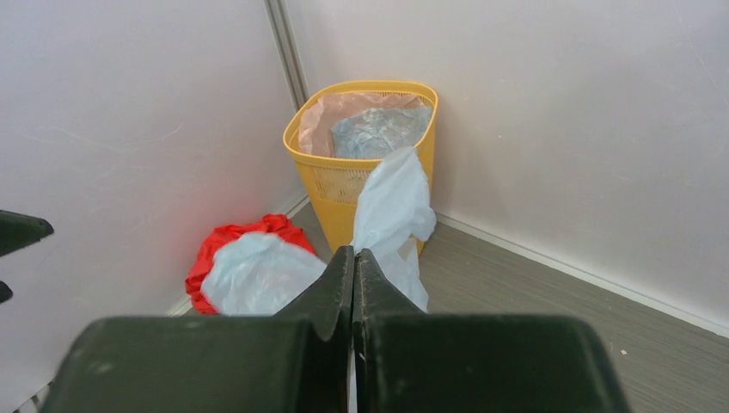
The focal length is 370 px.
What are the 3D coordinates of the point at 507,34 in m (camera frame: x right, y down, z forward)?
(0.217, -0.259, 0.542)

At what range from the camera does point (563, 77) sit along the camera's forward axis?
52.7cm

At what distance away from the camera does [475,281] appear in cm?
71.3

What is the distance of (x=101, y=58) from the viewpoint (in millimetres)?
575

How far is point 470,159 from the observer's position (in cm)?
71.9

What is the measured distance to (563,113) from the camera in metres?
0.555

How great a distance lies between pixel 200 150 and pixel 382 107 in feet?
1.247

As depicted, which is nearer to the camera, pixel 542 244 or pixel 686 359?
pixel 686 359

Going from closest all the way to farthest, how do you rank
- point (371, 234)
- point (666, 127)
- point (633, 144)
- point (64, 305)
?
1. point (371, 234)
2. point (666, 127)
3. point (633, 144)
4. point (64, 305)

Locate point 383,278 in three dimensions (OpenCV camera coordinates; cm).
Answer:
(0.7, 1.9, 10.8)

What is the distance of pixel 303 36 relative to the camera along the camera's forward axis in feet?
2.634

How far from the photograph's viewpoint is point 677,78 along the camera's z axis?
0.447m

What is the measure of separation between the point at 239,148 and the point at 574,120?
25.81 inches

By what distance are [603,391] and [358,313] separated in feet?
0.190

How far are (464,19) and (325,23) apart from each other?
0.301 m

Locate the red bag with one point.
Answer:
(209, 255)

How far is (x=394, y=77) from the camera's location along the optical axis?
2.351 feet

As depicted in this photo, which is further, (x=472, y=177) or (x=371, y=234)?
(x=472, y=177)
